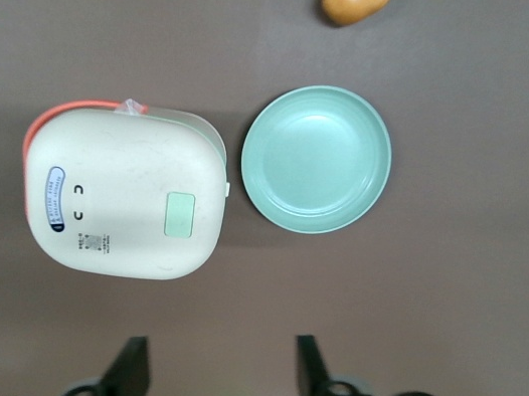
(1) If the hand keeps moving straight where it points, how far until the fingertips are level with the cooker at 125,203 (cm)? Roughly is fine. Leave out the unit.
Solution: 21
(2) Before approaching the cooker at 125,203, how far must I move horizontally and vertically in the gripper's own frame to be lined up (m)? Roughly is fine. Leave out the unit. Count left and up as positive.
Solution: +0.11, +0.03
